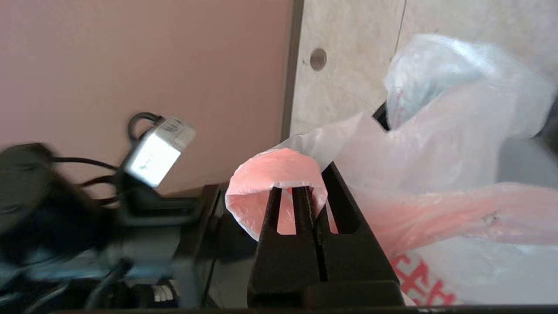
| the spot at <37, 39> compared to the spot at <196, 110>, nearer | the spot at <37, 39> |
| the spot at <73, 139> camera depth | 57.3 centimeters |
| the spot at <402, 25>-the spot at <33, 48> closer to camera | the spot at <33, 48> |
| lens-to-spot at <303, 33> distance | 79.5 centimeters |
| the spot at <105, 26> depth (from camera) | 53.7 centimeters |
